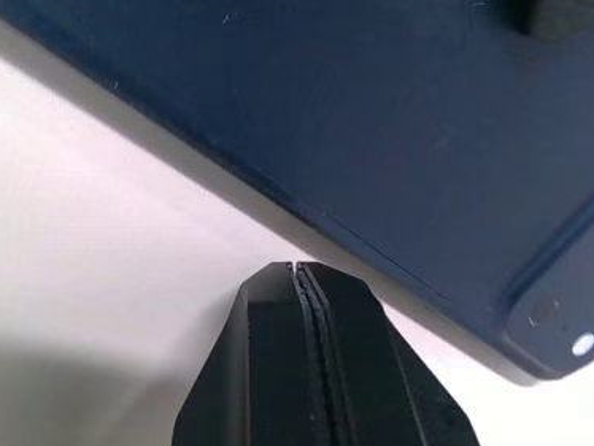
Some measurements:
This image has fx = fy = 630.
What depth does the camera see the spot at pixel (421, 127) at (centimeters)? 9.9
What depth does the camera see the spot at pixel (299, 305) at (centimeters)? 7.8
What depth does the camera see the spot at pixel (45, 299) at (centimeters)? 8.7
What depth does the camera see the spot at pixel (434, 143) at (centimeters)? 10.2
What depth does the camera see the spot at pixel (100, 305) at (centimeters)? 9.1
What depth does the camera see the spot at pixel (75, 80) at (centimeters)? 8.4
